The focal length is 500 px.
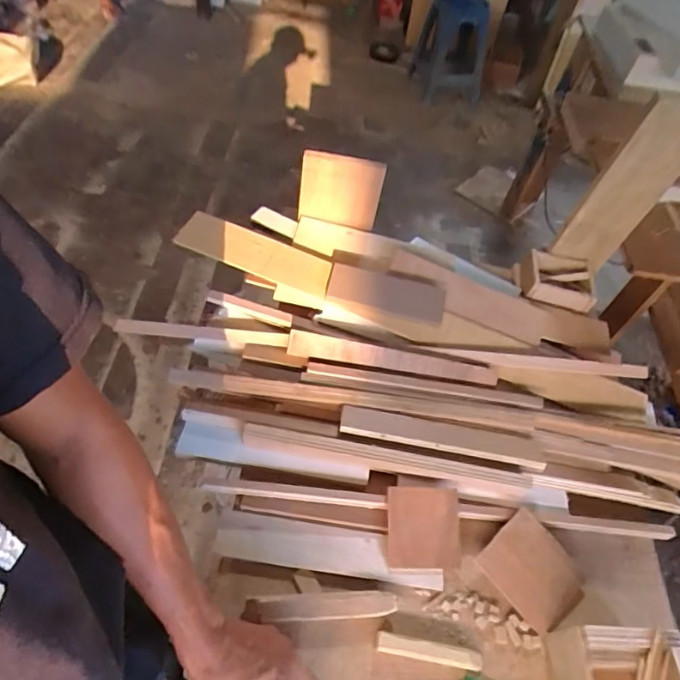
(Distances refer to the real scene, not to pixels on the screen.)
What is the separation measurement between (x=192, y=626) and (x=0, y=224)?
1.156ft

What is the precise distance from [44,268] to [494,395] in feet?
1.796

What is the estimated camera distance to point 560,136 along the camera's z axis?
1294 mm

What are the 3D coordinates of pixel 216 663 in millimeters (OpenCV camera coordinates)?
(-106, 278, 429)

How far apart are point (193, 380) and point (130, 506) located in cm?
25.2

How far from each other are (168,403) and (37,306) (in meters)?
1.294

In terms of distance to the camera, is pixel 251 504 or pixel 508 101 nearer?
pixel 251 504

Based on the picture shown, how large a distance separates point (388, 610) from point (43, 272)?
0.462 meters

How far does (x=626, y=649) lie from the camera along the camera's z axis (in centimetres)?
47.7

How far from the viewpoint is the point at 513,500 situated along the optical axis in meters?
0.608

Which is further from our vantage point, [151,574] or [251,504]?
[251,504]

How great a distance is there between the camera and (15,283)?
276 mm

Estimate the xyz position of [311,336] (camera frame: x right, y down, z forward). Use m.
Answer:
(-0.040, -0.004, 0.690)

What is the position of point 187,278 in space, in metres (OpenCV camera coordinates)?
(-0.514, -0.207, 1.678)

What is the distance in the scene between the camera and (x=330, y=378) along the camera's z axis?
0.659 metres

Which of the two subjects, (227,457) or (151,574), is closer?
(151,574)

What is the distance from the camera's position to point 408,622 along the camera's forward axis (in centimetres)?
53.6

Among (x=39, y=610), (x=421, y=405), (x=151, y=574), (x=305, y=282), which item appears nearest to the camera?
(x=39, y=610)

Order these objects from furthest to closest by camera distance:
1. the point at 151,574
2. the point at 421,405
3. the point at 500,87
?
the point at 500,87 → the point at 421,405 → the point at 151,574

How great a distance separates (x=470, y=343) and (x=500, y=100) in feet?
4.189

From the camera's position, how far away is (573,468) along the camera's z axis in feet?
2.116

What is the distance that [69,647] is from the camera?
282 millimetres

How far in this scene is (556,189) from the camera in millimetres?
1708
